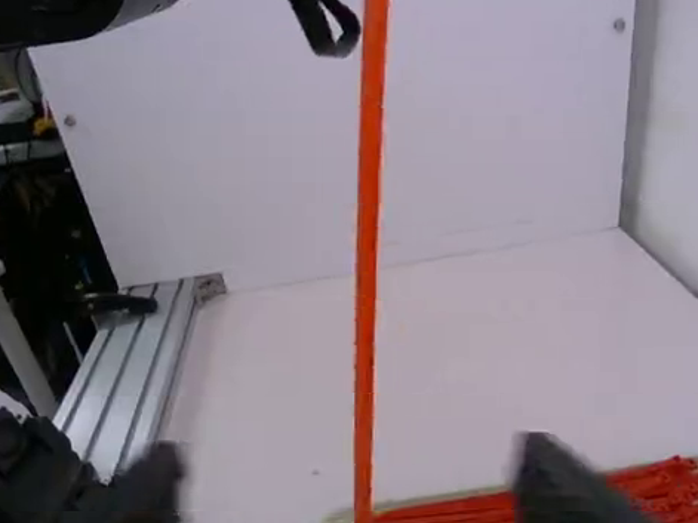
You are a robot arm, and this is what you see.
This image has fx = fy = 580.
camera-to-surface at 675,260 distance: 0.806 m
the surface at 562,92 observed depth: 0.792 m
the surface at 166,337 depth (from camera): 0.762 m
point-to-point distance the surface at 675,260–the surface at 677,317: 0.137 m
